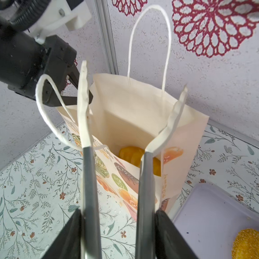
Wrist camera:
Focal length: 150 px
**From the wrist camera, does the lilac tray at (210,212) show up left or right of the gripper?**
Right, that's it.

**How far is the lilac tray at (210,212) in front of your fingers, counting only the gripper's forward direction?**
Roughly 17.0 centimeters ahead of the tips.

